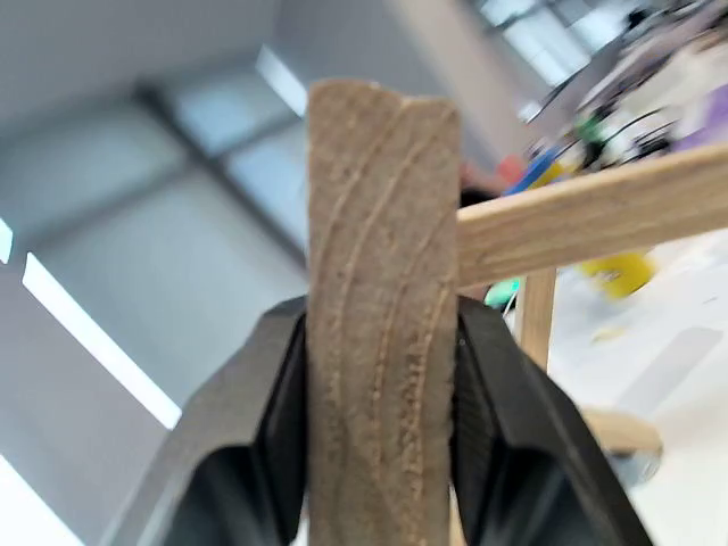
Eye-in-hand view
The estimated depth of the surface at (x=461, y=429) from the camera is 0.07 metres.
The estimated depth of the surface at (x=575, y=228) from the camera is 0.10 metres.
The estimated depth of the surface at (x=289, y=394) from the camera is 0.06 metres.
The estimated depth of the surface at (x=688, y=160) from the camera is 0.09 metres.
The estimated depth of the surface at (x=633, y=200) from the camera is 0.10 metres.
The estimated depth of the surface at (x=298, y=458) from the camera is 0.07 metres.
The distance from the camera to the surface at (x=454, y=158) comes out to 0.07 metres.
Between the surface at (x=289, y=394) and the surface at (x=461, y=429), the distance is 0.03 metres.
